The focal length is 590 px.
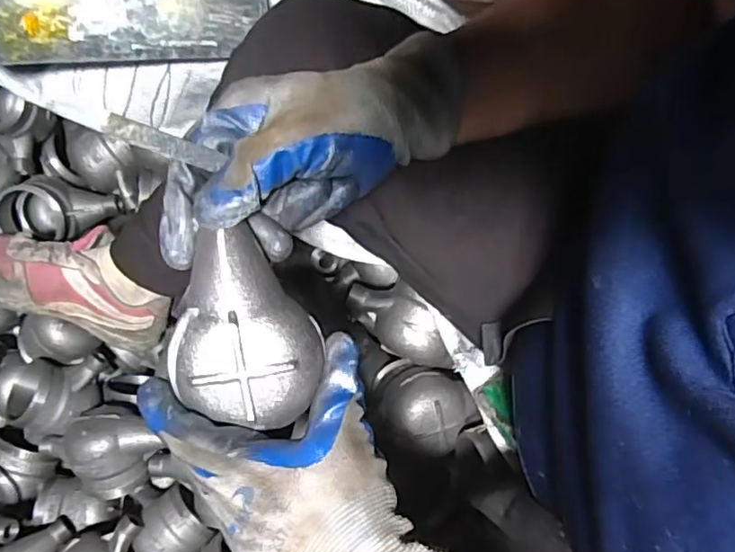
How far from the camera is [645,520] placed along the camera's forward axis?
0.656 feet

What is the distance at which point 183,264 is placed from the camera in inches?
12.08

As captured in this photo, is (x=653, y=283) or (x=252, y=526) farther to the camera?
(x=252, y=526)

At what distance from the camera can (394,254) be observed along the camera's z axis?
46.2cm

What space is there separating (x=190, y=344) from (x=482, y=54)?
211 mm

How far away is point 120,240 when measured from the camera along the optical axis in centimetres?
59.3

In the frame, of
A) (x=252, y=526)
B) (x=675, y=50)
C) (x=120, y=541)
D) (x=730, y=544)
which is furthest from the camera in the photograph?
(x=120, y=541)

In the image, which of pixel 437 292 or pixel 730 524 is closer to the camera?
pixel 730 524

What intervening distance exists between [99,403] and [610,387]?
1.945 ft

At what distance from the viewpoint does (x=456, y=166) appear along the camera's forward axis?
402 mm

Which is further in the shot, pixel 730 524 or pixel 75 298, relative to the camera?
pixel 75 298

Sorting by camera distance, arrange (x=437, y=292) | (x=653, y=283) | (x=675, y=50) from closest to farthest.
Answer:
1. (x=653, y=283)
2. (x=675, y=50)
3. (x=437, y=292)

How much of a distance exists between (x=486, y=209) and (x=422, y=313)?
0.467ft

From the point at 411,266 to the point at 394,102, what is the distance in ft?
0.548

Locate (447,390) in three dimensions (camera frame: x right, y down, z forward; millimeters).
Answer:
(71, 106, 528)

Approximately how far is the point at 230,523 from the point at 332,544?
2.13 inches

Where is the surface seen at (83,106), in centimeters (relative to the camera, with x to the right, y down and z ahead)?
(-25.5, -14.7, 54.2)

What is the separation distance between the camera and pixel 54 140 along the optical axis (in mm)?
702

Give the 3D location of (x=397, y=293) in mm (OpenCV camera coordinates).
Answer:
(27, 20, 555)

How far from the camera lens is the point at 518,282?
42.7 cm

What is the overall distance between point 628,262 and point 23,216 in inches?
27.72

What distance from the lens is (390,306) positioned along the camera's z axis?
547 mm

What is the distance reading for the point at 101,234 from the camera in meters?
0.633
